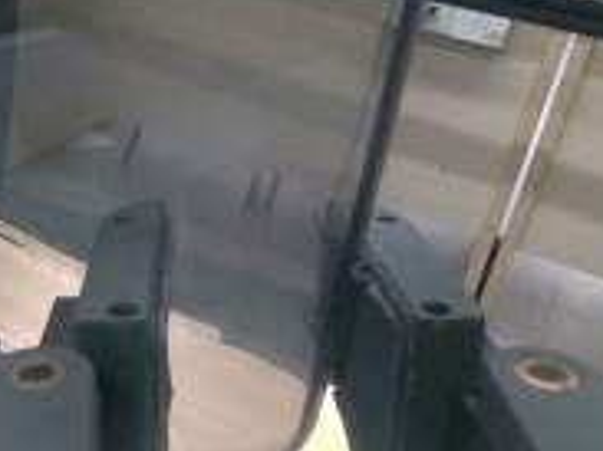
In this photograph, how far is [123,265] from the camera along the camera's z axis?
0.281 ft

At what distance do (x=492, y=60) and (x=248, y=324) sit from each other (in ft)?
3.873

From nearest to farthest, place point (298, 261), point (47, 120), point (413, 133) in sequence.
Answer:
point (298, 261)
point (47, 120)
point (413, 133)

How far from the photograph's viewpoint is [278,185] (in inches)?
3.80

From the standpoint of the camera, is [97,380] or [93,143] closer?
[97,380]

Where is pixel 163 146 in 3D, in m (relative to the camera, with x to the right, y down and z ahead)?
(-0.021, -0.012, 0.108)

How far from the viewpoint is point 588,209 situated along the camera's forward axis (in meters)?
1.277

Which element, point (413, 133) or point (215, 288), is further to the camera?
point (413, 133)

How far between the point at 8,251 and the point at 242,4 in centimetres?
8.0

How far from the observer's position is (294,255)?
97 mm

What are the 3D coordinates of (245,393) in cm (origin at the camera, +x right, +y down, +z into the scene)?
(-0.9, 2.6, 11.2)

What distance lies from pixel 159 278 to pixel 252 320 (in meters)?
0.021

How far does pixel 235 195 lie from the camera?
0.332 ft

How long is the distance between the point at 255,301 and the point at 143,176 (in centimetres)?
2.7

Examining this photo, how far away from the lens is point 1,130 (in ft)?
0.435

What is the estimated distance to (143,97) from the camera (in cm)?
10.7

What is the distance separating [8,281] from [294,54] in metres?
0.085

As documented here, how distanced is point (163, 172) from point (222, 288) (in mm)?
20

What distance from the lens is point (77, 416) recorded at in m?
0.061

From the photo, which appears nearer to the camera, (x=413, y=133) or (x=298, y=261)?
(x=298, y=261)

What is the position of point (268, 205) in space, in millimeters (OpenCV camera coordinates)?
(-5, -3, 98)

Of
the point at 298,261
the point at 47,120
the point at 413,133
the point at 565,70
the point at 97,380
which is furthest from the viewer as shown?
the point at 413,133

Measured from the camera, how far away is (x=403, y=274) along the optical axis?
8.7 centimetres
